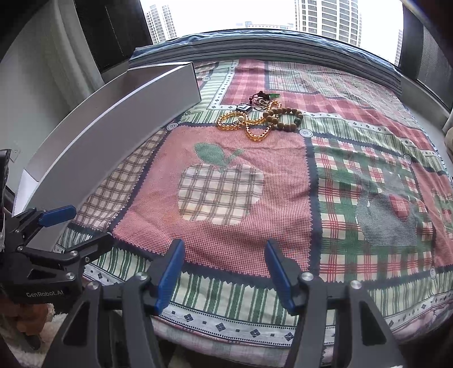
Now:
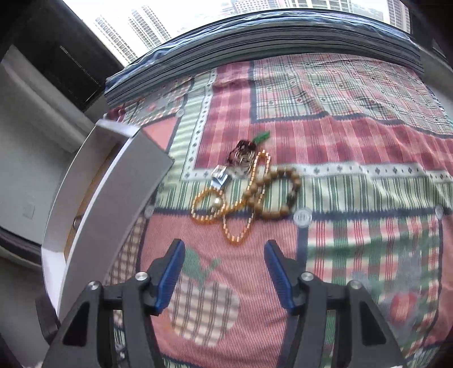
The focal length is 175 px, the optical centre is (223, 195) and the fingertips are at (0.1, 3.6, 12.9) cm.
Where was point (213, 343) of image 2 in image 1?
[236, 220]
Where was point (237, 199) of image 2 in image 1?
[257, 118]
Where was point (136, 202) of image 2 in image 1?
[162, 117]
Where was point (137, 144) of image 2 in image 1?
[183, 71]
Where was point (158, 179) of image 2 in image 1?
[187, 106]
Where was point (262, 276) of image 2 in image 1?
[281, 160]
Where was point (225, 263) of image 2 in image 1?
[248, 152]
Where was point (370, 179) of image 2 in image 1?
[350, 124]
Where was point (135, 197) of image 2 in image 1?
[163, 112]
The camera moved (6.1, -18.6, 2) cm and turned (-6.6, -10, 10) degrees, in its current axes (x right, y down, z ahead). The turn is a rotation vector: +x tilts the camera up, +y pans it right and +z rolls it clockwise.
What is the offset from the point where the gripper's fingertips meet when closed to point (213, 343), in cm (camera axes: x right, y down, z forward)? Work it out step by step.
Same point in image 1: (236, 220)
Lens distortion: too large to triangulate
Depth ≈ 16.1 cm
Right of the camera ≈ -1.3 cm
Down from the camera ≈ 18.7 cm
Offset = (right, down, depth) - fingertips = (-1.3, 18.7, 16.1) - (0.1, 3.6, 12.9) = (-1.4, 15.1, 3.2) cm
Between the fingers? no
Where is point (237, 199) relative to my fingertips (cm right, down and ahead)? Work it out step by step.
Same point in image 1: (257, 118)
Lens distortion: too large to triangulate
Depth ≈ 23.8 cm
Right of the camera = (x - centre x) × depth / focal length = (237 - 223) × 23.8 / 175 = 1.9 cm
Down from the camera = (y - centre y) × depth / focal length = (199 - 195) × 23.8 / 175 = 0.5 cm
Offset = (right, down, depth) - fingertips = (1.9, 0.5, 23.8) - (0.1, 3.6, 12.9) = (1.8, -3.1, 10.9) cm
Between the fingers? no
